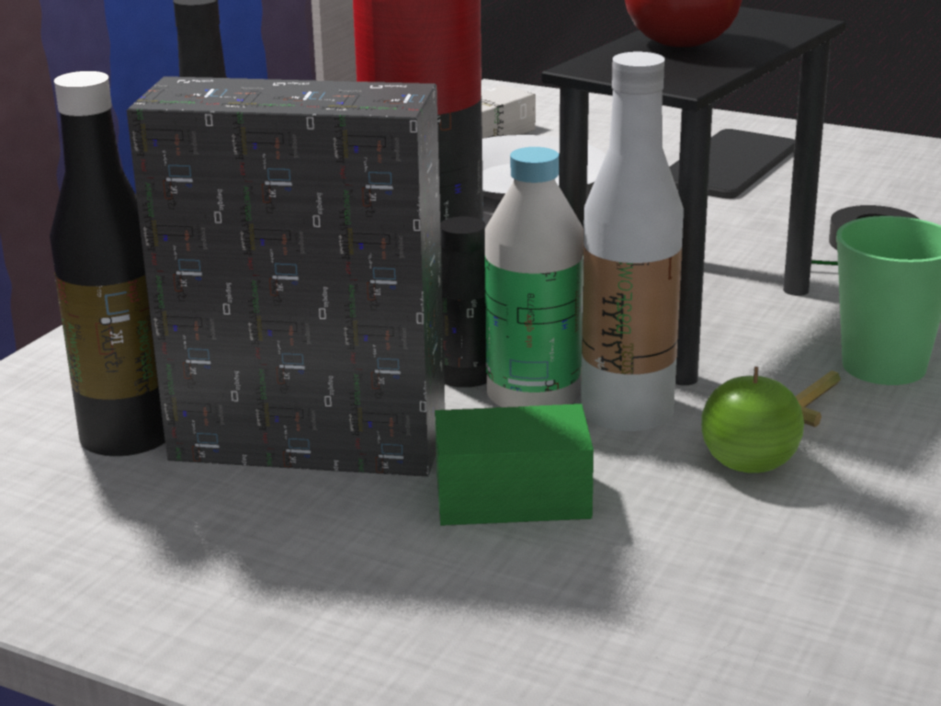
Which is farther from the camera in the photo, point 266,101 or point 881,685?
point 266,101

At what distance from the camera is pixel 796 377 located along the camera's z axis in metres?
1.051

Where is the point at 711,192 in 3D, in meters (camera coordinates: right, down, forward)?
(0.209, -0.139, 1.356)

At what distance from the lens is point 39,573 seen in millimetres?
857

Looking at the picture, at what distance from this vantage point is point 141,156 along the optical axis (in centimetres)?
87.5

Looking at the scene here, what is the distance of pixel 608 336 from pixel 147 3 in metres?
0.748

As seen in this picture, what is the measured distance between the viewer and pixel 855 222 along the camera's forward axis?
104.8 centimetres

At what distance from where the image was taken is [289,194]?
2.862 feet

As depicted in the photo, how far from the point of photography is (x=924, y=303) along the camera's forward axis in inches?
39.60

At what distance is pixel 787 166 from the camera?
1423mm

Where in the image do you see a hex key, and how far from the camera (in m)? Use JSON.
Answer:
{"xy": [815, 393], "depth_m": 1.016}

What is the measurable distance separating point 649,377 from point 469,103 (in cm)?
24.6

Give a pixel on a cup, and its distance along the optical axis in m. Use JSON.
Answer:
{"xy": [889, 297], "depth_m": 1.003}

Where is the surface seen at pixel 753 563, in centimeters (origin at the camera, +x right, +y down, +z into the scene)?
(15.4, 11.5, 85.3)

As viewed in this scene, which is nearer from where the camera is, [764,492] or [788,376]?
[764,492]

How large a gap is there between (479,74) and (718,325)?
247 mm

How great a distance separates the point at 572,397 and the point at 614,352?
0.065 metres

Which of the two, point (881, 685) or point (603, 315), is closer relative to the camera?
point (881, 685)

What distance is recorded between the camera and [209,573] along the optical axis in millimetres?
854
